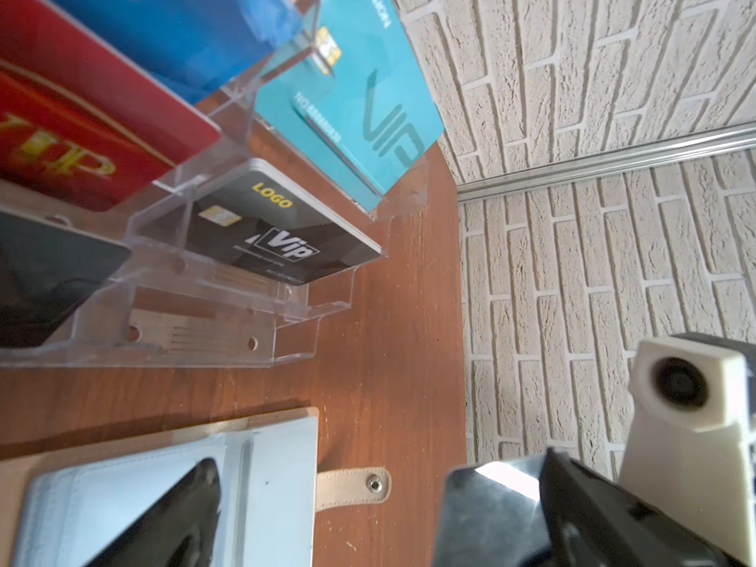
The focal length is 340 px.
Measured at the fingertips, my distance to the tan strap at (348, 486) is 0.166 m.
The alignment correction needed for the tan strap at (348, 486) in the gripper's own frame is 0.021 m to the left and 0.139 m down.
